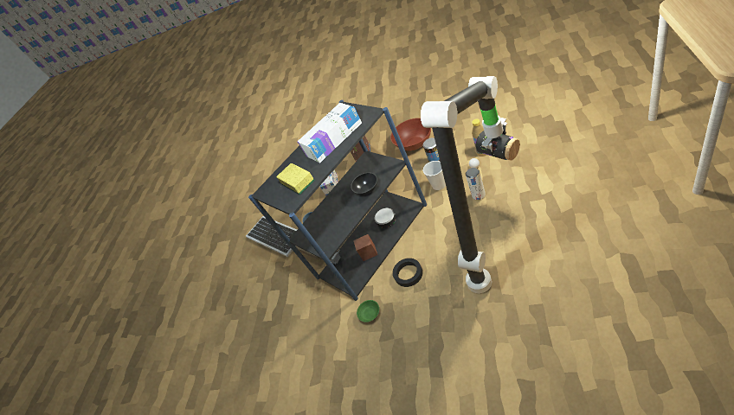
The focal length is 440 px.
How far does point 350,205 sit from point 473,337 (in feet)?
1.997

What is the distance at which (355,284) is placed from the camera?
1.645m

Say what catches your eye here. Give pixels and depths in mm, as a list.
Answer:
- box (330,132): 1363 mm
- cup (435,179): 1754 mm
- bowl (368,310): 1554 mm
- block (365,247): 1652 mm

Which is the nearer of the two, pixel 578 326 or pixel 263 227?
pixel 578 326

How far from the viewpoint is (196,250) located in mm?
2143

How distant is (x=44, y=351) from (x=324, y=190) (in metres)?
1.532

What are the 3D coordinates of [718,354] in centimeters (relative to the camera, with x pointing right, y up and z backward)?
(88.7, -37.2, -110.0)

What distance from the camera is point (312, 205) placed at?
80.47 inches

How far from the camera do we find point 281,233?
1.526 m

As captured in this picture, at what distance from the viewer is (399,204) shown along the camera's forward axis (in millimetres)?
1829

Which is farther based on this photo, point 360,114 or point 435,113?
point 360,114

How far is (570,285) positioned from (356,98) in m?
1.611

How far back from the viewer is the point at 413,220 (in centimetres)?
175.2

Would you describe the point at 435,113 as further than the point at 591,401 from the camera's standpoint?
No

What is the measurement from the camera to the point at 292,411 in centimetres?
141.6

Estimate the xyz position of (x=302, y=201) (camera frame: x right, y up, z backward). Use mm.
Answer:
(-191, 19, -1289)

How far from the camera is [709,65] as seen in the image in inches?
44.36

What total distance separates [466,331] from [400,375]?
25.1 centimetres
